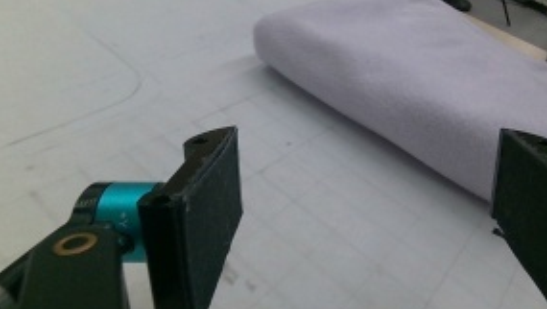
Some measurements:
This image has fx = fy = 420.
(1) How far is pixel column 407, row 20 from where the picture was taken?
Solution: 30.0 centimeters
(2) How far is pixel column 169, row 22 from where the picture was taken?
Solution: 30.7 centimeters
(3) How far is pixel column 528, row 8 from where the picture was taken?
Solution: 273.6 centimeters
